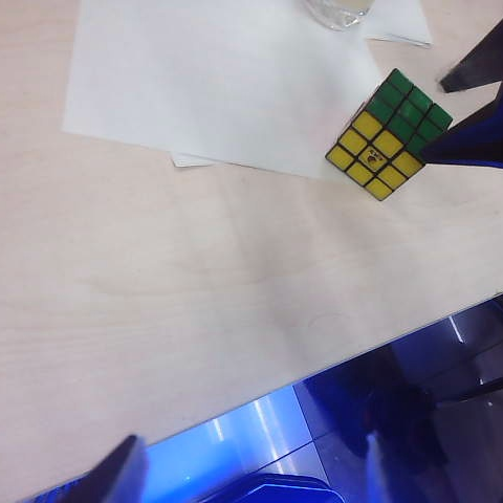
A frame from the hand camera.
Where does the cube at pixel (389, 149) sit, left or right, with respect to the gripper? Should be right.
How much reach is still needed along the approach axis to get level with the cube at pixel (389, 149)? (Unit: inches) I'd say 10.2 in.
